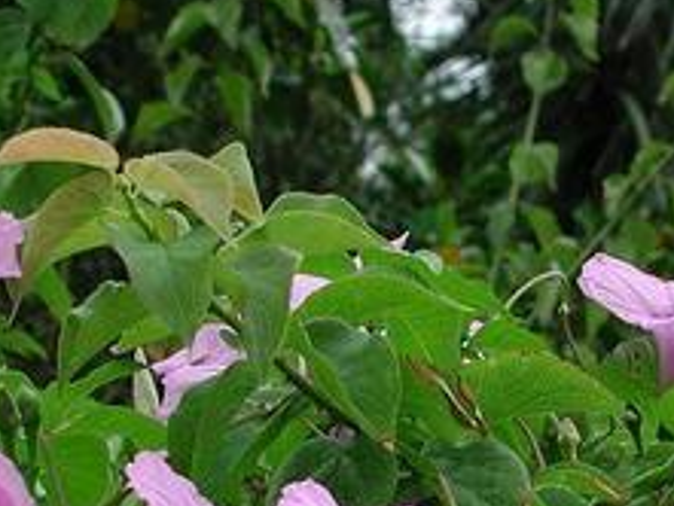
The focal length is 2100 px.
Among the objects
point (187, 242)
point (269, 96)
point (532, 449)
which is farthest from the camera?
point (269, 96)

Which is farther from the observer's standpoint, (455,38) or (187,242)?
(455,38)

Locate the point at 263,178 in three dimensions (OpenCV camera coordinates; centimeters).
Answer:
(-13, -13, 366)

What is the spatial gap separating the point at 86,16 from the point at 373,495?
1.17 metres

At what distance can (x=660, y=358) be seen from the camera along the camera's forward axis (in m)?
0.78

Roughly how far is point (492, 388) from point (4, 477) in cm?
22

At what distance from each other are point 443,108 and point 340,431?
13.5 ft

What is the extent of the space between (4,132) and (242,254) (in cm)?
141

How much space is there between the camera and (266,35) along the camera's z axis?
2.74 meters

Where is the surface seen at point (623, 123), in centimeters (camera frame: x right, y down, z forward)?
(58, -26, 423)

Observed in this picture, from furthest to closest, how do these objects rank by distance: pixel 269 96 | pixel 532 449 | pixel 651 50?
1. pixel 651 50
2. pixel 269 96
3. pixel 532 449

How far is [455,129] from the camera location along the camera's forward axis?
14.4 ft

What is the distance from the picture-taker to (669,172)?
3628 millimetres

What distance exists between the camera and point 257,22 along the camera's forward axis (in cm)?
270

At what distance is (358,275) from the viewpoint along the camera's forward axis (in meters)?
0.60

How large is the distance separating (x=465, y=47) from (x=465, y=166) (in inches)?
43.0

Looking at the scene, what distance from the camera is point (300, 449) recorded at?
1.98ft

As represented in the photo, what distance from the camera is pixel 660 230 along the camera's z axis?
2.78m

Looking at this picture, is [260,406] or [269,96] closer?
[260,406]

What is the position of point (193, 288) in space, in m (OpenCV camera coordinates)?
(-0.04, 0.01, 0.55)

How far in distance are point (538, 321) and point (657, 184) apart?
4.50 feet

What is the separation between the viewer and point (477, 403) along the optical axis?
0.64m
